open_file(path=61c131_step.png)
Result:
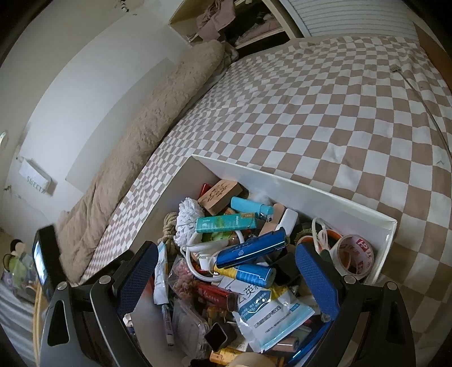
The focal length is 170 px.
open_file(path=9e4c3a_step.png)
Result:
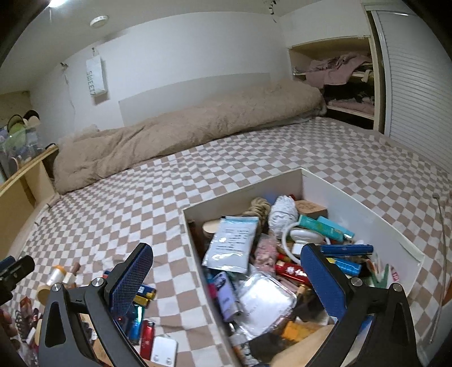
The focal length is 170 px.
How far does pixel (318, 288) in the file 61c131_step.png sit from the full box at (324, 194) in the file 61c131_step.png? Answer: 0.067 metres
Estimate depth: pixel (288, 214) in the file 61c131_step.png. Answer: 0.177 metres.
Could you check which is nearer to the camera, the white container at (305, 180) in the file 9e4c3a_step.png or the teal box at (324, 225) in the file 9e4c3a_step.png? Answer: The teal box, it seems.
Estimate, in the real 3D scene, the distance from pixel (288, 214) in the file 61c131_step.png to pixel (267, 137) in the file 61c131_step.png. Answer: About 0.242 metres, straight-line.
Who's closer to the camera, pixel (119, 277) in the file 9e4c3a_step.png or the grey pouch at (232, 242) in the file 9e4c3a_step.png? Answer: Pixel (119, 277) in the file 9e4c3a_step.png, I think.
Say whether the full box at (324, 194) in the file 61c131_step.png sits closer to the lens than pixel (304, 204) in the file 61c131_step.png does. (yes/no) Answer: yes
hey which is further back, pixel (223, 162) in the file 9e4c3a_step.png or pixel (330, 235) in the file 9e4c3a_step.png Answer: Farther: pixel (223, 162) in the file 9e4c3a_step.png
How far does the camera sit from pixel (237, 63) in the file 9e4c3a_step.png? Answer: 1.018 metres or so.
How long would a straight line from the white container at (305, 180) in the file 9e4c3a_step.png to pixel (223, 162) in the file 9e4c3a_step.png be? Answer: ~0.400 metres
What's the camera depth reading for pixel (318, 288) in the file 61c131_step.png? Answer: Maybe 0.073 metres.
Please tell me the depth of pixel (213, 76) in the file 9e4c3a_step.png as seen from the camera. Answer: Close to 1.028 metres.
